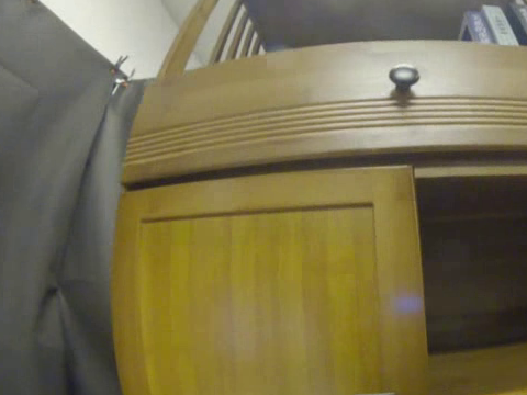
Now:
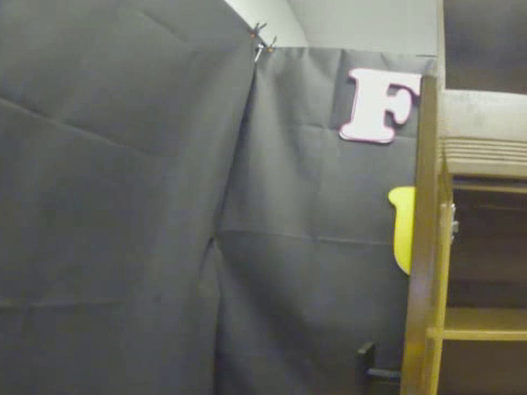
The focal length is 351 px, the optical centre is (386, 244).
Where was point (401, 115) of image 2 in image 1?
hidden
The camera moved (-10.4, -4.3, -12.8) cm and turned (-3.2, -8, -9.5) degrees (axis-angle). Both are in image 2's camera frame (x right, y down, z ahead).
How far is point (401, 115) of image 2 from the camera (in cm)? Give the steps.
Same point in image 1: hidden, so can't triangulate
Depth by eye ≈ 87.8 cm
